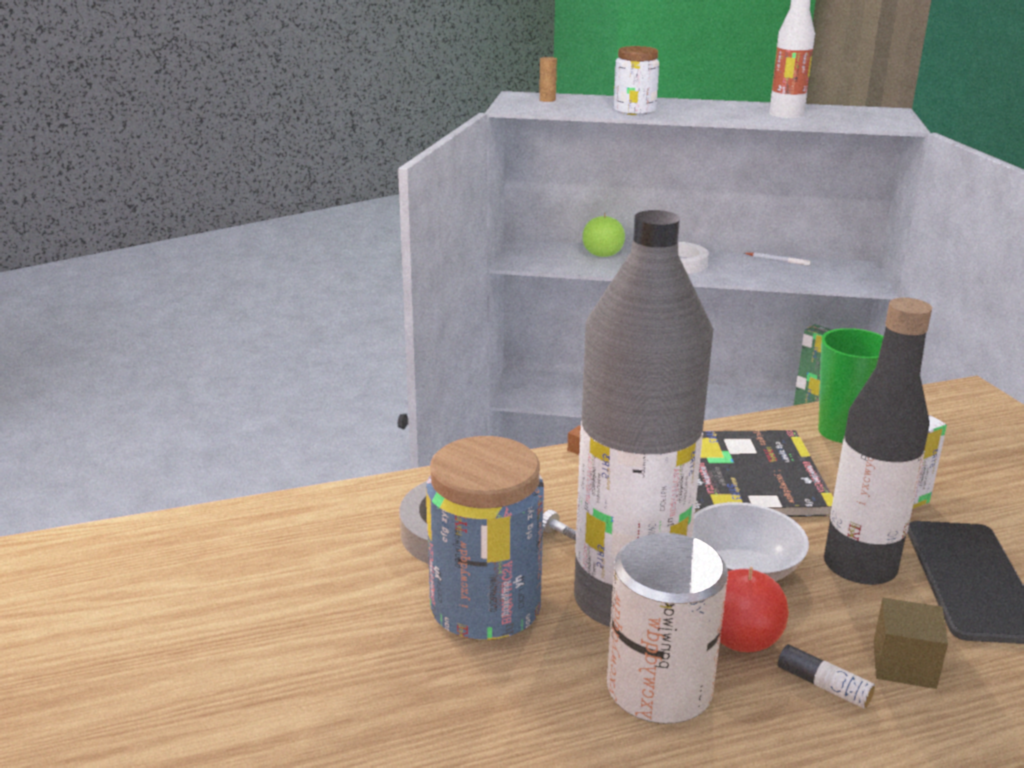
<question>How far from the camera would you say the bottle near (882, 454) is? (Unit: centimetres) A rough figure will do. Digits only.</question>
<answer>81</answer>
<question>Guess how far the bolt near (556, 525) is from the lens. (Unit: centimetres) A rough figure will do. Digits only.</question>
<answer>91</answer>
<question>From where the camera sits, does the jar near (485, 537) lie nearer than the point at (979, 500)?</question>
<answer>Yes</answer>
<question>Report the depth value at the block near (910, 643). (Unit: centimetres) A rough figure will do. Digits only.</question>
<answer>74</answer>
<question>So how far away from us is the point at (689, 505) in this picture? (Unit: centimetres) A rough figure will do. Digits only.</question>
<answer>78</answer>
